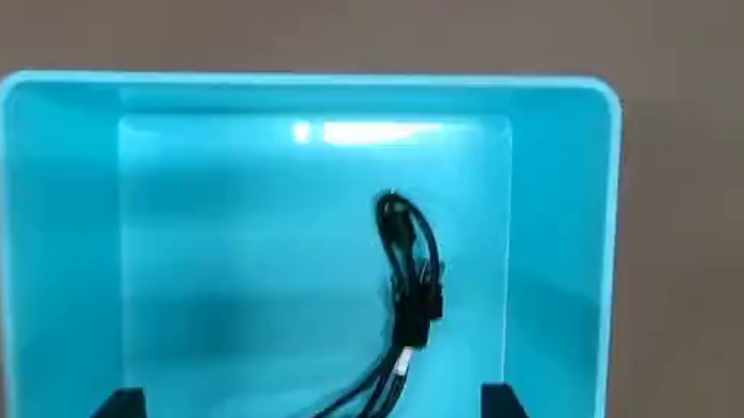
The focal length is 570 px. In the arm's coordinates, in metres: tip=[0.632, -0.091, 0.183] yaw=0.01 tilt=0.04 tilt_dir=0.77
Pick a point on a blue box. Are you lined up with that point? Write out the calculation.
Blue box: pixel (192, 254)
Where the gripper would land: (326, 261)
Error right in the picture: about -0.075 m
Error up in the picture: about 0.004 m
Picture right, in the arm's axes = (cos(yaw), sin(yaw)) = (cos(0.01), sin(0.01)) = (1.000, 0.010)
Picture up, in the arm's axes = (-sin(yaw), cos(yaw)) = (-0.010, 1.000)
Move = error right * picture right + error up * picture up = -0.075 * (1.000, 0.010) + 0.004 * (-0.010, 1.000) = (-0.075, 0.003) m
New position = tip + move = (0.632, -0.091) + (-0.075, 0.003) = (0.557, -0.088) m
Length of the move = sqrt((-0.075)^2 + 0.003^2) = 0.075 m
Lined up (within 0.02 m)? 0.075 >= 0.02, so no
